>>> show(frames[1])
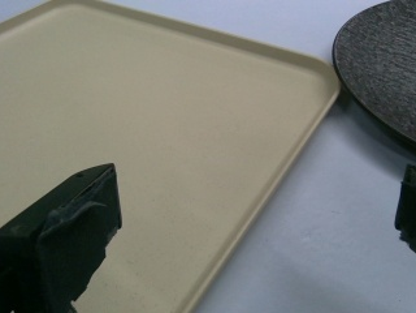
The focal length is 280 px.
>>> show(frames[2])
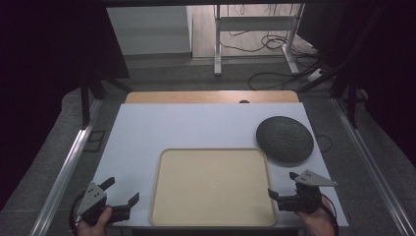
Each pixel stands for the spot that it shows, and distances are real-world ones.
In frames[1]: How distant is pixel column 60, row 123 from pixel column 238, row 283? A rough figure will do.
about 186 mm

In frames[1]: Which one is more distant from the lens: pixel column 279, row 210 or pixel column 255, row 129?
pixel column 255, row 129

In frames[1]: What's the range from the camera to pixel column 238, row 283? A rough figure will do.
about 136 mm

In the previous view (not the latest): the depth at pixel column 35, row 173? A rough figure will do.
about 203 mm

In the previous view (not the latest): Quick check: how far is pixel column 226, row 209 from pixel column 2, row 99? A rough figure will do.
about 233 mm

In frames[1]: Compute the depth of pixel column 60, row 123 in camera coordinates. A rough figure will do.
about 234 mm

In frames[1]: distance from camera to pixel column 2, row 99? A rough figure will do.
about 265 mm

